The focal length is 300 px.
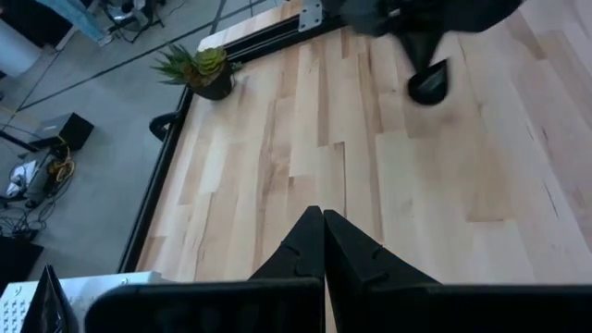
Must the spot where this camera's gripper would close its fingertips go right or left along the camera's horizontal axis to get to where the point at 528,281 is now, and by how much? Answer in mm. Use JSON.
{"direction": "right", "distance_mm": 198}

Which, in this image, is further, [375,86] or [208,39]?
[208,39]

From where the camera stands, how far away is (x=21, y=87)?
174.91 inches

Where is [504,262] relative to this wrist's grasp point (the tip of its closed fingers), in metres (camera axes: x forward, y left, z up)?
(0.174, -0.187, -0.070)

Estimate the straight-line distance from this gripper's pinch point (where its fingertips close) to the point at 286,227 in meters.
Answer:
0.305

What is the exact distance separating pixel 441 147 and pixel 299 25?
431 mm

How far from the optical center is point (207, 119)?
0.619 m

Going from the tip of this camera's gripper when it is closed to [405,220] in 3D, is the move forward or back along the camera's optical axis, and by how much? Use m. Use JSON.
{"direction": "forward", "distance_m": 0.234}

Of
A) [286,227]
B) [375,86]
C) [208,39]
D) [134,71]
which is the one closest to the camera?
[286,227]

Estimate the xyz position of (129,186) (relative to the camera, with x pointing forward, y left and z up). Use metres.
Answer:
(2.178, 1.241, -0.125)

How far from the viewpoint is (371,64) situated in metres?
0.496

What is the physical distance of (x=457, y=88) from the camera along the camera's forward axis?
0.403m

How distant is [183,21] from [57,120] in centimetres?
164.8

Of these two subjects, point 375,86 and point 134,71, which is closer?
point 375,86

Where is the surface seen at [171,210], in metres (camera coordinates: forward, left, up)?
(0.525, 0.223, -0.072)

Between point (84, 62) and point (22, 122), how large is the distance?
1.087 metres

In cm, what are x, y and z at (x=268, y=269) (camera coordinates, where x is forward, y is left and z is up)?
(6.4, 0.6, -2.1)

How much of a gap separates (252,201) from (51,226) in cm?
271.4

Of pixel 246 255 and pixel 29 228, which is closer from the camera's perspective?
pixel 246 255

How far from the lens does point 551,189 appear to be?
0.974 ft

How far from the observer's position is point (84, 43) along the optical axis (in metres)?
4.480

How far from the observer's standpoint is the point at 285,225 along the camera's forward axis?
1.346ft

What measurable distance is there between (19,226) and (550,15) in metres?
3.362

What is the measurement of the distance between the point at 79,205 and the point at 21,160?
116.5cm

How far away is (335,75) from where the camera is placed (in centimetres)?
52.0

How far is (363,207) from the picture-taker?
375 mm

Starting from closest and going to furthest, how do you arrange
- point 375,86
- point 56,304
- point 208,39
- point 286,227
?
point 56,304 → point 286,227 → point 375,86 → point 208,39
